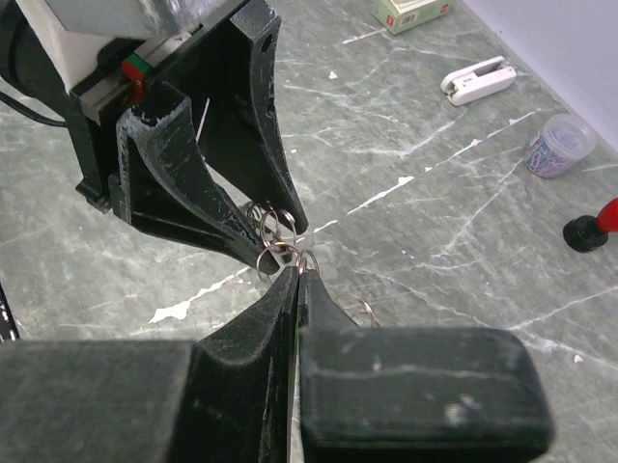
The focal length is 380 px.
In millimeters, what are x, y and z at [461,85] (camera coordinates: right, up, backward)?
(188, 187, -490)

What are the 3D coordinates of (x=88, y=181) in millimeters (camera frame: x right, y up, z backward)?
(-104, 21, -172)

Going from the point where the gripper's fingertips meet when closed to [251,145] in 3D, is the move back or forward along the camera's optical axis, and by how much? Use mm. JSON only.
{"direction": "forward", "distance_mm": 32}

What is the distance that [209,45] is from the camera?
5.48 inches

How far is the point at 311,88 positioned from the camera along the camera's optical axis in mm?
495

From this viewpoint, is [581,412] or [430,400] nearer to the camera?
[430,400]

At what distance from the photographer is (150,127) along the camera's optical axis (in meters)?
0.112

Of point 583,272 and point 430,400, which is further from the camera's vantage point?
point 583,272

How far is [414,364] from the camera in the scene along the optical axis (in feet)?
0.109

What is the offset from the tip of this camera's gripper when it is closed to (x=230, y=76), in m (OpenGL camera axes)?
(-0.032, 0.079, -0.004)

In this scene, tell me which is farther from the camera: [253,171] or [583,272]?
[583,272]

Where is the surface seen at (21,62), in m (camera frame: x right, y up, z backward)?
(-0.110, 0.062, -0.141)

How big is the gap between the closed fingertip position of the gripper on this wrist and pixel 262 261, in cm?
6.0

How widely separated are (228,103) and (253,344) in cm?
12.4

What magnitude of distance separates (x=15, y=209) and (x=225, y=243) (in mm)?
325

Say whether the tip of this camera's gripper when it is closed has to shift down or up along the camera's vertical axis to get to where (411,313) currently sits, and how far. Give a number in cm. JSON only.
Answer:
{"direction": "down", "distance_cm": 7.0}

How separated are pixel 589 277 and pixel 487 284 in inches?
5.02

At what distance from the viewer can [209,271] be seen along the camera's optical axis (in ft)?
1.254

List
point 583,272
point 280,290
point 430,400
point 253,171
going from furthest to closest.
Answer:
1. point 583,272
2. point 253,171
3. point 280,290
4. point 430,400

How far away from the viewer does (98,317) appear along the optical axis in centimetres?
35.2

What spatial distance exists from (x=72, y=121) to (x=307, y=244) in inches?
11.26

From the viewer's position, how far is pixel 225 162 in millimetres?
205

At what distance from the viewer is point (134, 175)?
153mm

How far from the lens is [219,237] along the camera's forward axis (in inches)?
7.48

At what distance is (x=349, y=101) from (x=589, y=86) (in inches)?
13.48

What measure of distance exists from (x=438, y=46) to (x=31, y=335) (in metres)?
0.610

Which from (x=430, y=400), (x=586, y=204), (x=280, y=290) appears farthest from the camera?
(x=586, y=204)
